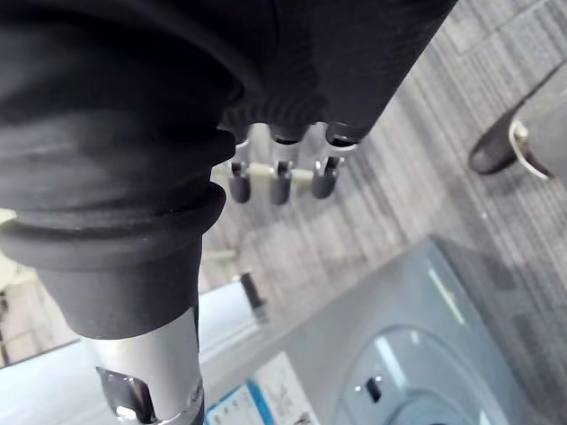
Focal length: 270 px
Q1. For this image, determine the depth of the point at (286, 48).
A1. 6.3 cm

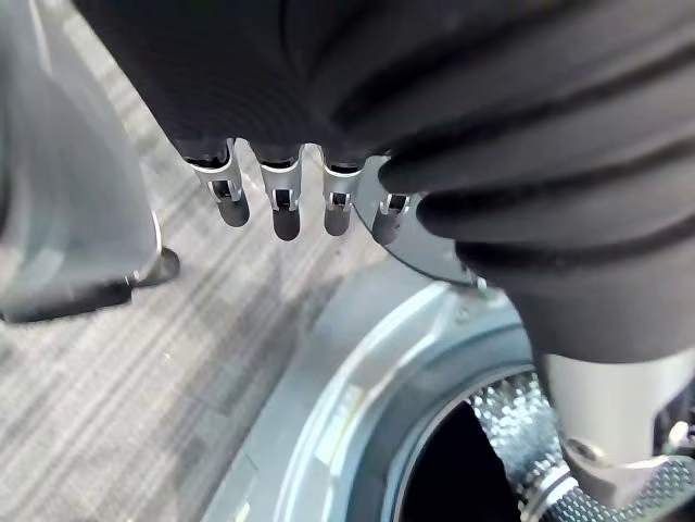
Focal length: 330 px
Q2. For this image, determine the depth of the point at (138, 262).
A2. 28.7 cm

